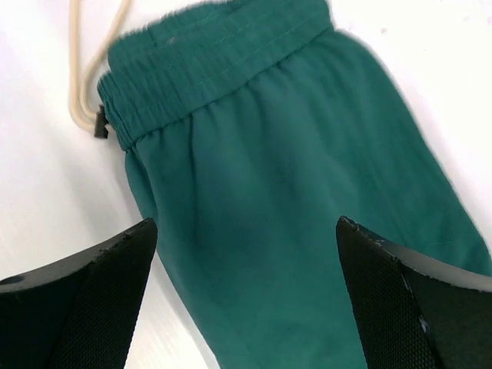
Passing an item from the spot of the white drawstring @ column 84, row 118 to the spot of the gathered elastic waistband @ column 188, row 59, which image direction does it move: left or right? Right.
If I'm looking into the lens and want the gathered elastic waistband @ column 188, row 59 moved next to the white drawstring @ column 84, row 118, do I move it to my left or right? Right.
